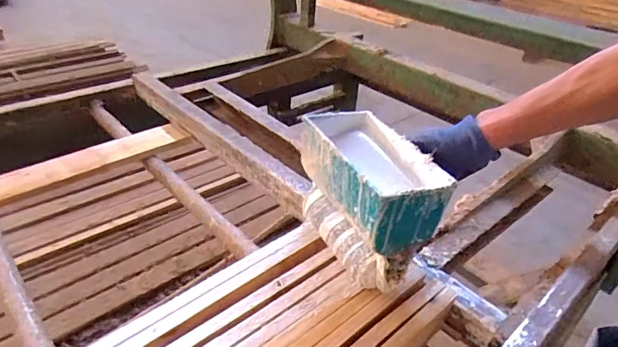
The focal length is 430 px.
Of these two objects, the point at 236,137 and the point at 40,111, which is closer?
the point at 236,137

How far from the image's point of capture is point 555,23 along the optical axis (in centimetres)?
86.4

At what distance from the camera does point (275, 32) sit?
145.6cm

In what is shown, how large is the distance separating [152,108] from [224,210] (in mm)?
974

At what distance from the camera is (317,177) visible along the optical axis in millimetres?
555

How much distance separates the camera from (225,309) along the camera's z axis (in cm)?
49.3

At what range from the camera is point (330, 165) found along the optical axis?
504 millimetres

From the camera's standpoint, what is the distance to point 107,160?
0.860m

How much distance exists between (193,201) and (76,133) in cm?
54.4

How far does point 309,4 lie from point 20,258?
137.7 cm

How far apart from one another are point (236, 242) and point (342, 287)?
234 millimetres

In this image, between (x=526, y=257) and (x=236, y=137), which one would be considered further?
(x=526, y=257)

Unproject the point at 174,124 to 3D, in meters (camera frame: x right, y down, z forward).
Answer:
(-0.307, -0.112, 0.993)

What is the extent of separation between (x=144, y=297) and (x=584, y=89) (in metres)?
1.532

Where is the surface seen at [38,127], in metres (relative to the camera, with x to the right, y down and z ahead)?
(-0.660, -0.113, 1.061)

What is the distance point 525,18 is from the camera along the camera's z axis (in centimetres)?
88.3

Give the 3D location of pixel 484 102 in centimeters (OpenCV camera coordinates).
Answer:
(42.4, -17.2, 104.8)

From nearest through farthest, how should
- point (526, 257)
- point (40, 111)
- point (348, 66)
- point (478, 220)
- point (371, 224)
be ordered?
point (371, 224) → point (478, 220) → point (40, 111) → point (348, 66) → point (526, 257)

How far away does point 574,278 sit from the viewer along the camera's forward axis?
629 millimetres

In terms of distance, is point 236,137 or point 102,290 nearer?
point 236,137

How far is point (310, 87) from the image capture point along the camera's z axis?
160.6 centimetres

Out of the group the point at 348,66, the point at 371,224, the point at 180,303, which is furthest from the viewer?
the point at 348,66

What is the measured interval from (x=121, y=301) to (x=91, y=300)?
96 mm
